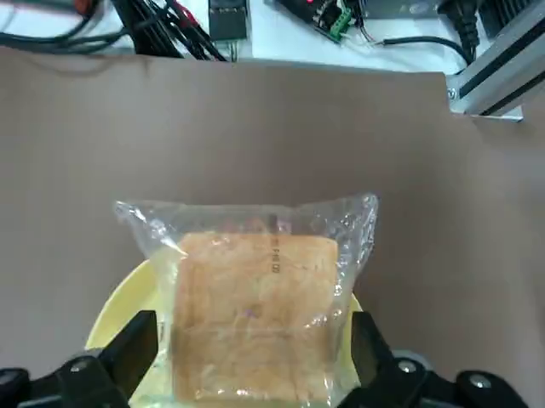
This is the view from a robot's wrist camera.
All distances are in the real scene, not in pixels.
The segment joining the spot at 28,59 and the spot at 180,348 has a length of 263mm.
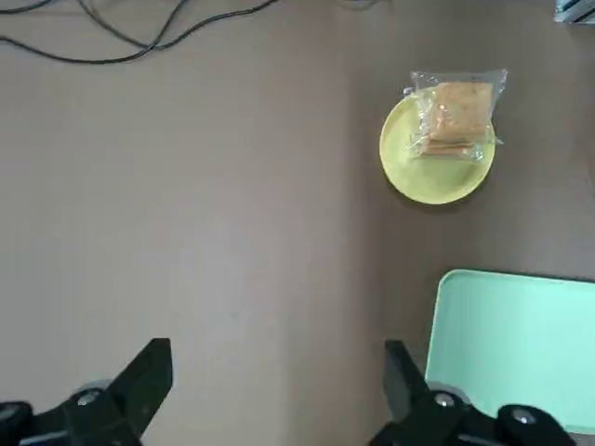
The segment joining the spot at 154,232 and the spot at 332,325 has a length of 342mm.
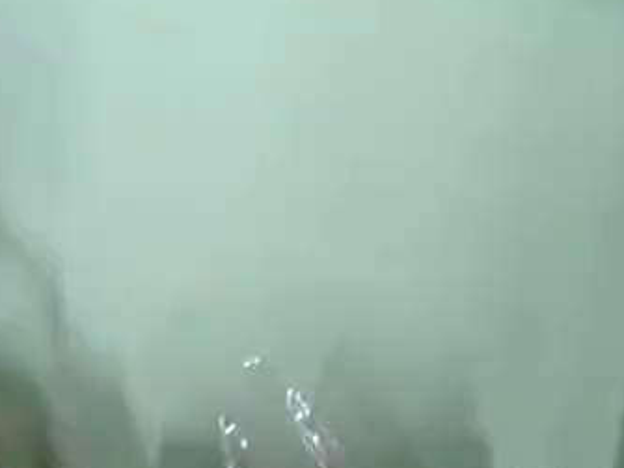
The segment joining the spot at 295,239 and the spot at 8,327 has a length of 70mm.
